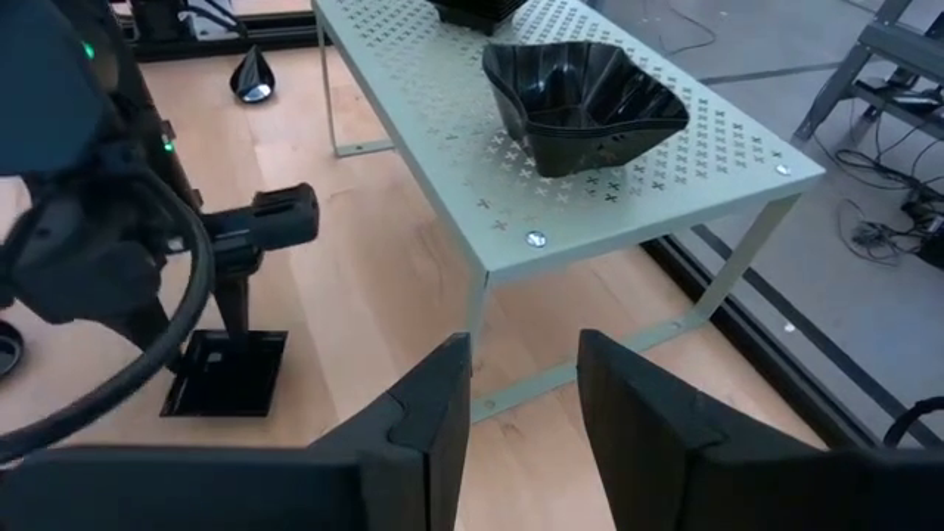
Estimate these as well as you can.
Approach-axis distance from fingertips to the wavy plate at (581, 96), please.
~208 millimeters.

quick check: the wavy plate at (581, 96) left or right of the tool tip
Right.

